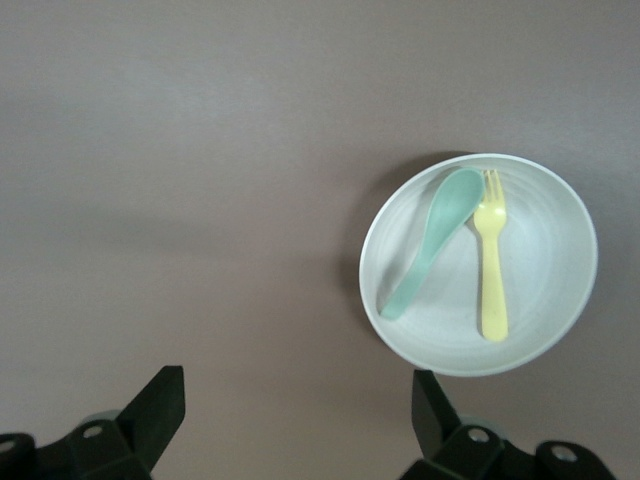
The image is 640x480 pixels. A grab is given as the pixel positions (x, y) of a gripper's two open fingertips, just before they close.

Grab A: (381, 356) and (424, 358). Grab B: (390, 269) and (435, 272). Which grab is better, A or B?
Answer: B

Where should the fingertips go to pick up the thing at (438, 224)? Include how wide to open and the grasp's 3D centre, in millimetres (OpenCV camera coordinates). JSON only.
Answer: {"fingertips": [[411, 210], [450, 249]], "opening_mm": 51, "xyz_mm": [95, -12, 341]}

